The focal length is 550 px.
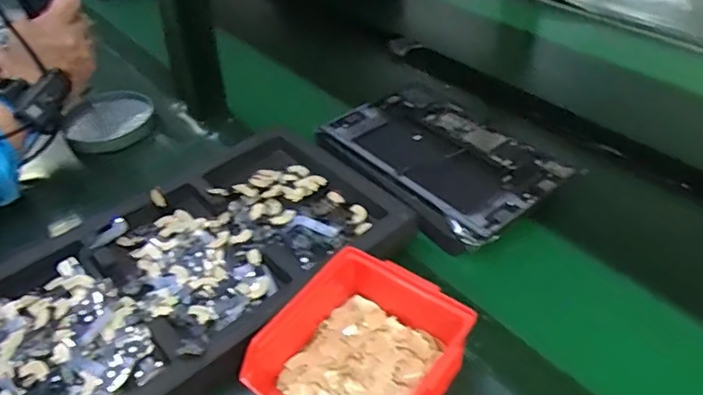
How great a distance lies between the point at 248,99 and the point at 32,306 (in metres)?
0.71

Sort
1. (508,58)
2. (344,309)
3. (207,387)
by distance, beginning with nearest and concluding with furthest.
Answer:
(207,387), (344,309), (508,58)

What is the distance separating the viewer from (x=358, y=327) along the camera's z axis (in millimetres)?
455

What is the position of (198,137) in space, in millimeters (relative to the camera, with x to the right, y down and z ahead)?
(-193, -76, 700)

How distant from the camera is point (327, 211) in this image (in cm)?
56.4

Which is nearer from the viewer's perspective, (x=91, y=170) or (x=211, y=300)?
(x=211, y=300)

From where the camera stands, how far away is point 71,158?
0.68 metres

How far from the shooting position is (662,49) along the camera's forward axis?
1051 millimetres

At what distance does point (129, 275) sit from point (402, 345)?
0.26m

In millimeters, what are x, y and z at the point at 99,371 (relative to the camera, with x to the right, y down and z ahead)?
(-197, 136, 434)

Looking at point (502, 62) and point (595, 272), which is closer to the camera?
point (595, 272)

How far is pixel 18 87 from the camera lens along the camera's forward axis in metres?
0.63

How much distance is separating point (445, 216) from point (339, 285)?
0.14 meters

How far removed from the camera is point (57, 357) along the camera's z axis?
0.44 metres

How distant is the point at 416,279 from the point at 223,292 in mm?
177

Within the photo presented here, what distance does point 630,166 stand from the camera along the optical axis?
668mm

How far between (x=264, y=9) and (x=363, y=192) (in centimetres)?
91.4

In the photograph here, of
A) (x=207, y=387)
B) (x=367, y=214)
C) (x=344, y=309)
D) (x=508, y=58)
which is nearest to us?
(x=207, y=387)

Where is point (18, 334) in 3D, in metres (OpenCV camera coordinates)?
(-0.279, 0.115, 0.465)

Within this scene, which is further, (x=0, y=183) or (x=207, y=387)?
(x=0, y=183)

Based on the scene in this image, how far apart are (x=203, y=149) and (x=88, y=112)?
16.9 centimetres

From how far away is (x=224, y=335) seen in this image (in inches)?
17.13

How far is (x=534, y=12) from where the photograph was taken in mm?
1083
